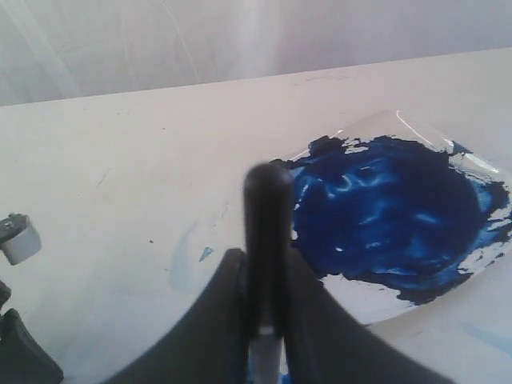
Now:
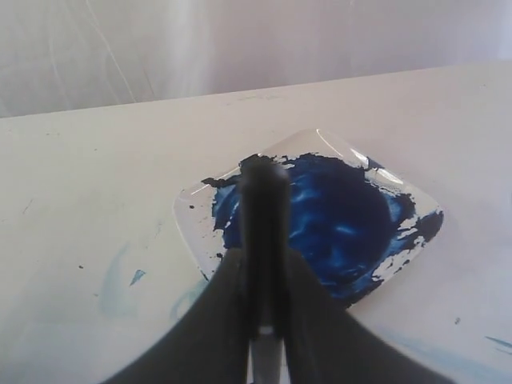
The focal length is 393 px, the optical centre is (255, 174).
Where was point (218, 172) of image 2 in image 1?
[287, 153]
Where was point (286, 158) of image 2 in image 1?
[358, 141]
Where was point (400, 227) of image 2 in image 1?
[491, 218]
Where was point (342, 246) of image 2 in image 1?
[422, 236]
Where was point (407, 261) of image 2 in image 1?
[501, 254]
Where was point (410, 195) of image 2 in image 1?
[502, 183]
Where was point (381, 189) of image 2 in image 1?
[468, 176]
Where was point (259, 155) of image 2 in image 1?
[330, 137]
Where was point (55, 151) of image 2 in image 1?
[126, 130]
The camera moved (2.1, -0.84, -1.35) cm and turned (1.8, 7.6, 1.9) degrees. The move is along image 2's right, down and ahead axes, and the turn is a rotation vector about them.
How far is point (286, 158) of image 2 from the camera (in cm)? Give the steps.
Same point in image 1: (358, 141)
Lens distortion: small
Corrected for the turn = (358, 141) rotated by (-1.8, -7.6, -1.9) degrees = (303, 152)
Shift in x = 303 - 286 = 17 px
Pixels from centre = 303 - 255 = 48 px
Depth = (focal length * move right - pixels from centre * move ahead) / shift = (393 * 2.1 - 48 * (-1.35)) / 17 = (825.3 - (-64.8)) / 17 = 890.1 / 17 = 52.4 cm
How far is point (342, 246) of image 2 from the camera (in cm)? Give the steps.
Same point in image 1: (422, 236)
Lens distortion: small
Corrected for the turn = (422, 236) rotated by (-1.8, -7.6, -1.9) degrees = (366, 241)
Shift in x = 366 - 342 = 24 px
Pixels from centre = 366 - 255 = 111 px
Depth = (focal length * move right - pixels from centre * move ahead) / shift = (393 * 2.1 - 111 * (-1.35)) / 24 = (825.3 - (-149.85)) / 24 = 975.15 / 24 = 40.6 cm
